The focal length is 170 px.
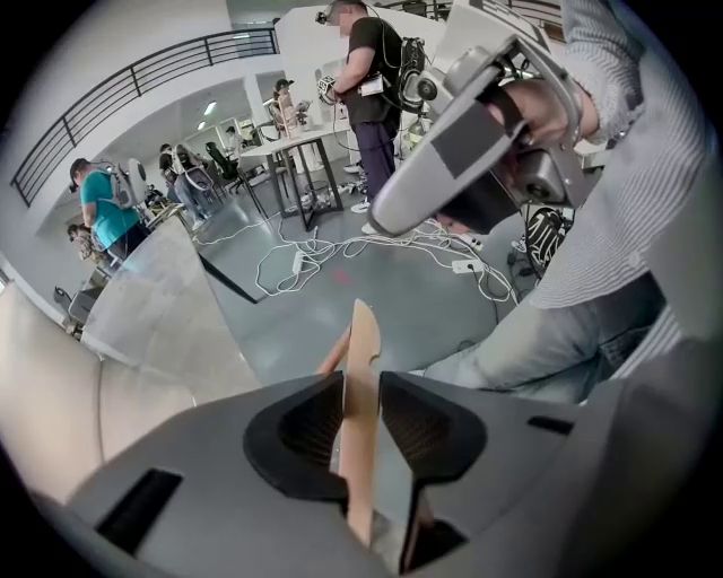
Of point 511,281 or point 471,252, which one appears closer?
point 511,281

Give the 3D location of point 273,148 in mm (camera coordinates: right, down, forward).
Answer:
(-553, -908, 835)

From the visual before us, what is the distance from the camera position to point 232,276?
4.102 ft

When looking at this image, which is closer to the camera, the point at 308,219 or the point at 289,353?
the point at 289,353

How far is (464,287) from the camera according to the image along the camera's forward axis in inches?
38.21

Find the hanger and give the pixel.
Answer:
[363, 350]

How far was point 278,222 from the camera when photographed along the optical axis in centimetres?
164.4

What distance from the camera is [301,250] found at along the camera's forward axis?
1321mm

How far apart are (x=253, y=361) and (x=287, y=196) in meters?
2.15

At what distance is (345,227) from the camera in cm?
145.2

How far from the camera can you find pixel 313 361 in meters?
0.80

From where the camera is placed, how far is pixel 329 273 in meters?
1.14

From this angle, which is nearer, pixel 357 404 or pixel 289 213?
pixel 357 404

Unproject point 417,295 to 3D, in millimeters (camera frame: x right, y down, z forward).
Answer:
(337, 32, 980)

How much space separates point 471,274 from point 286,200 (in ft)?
7.50

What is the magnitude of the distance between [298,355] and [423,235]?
4.016ft

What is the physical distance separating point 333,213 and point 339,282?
2.978 ft

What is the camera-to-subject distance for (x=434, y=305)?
0.93 m
